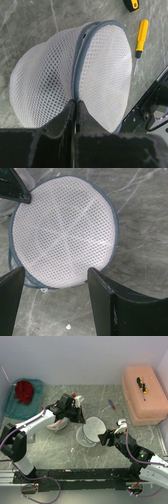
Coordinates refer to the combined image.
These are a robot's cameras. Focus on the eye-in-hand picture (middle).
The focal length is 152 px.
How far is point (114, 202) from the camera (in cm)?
33.9
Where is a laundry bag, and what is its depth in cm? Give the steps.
Location: (64, 227)
Edges: (9, 231), (118, 233)
Apparent size = sqrt((118 - 9)^2 + (233 - 231)^2) = 109 px
Real size: about 15.9 cm
Depth = focal length * real size / apparent size = 152 * 15.9 / 109 = 22.2 cm
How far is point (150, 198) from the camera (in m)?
0.31
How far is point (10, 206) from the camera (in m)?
0.39
